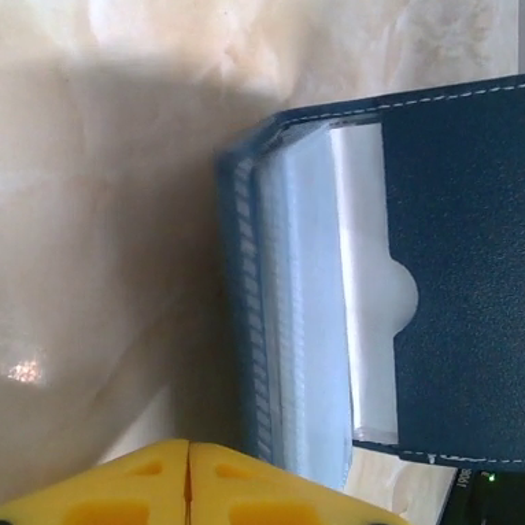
TCP to the card holder located at (510, 204) along tool axis:
4.2 cm
hand lateral shift for the card holder located at (510, 204):
right: 6.9 cm
gripper-frame up/down to the card holder located at (510, 204):
up: 3.4 cm
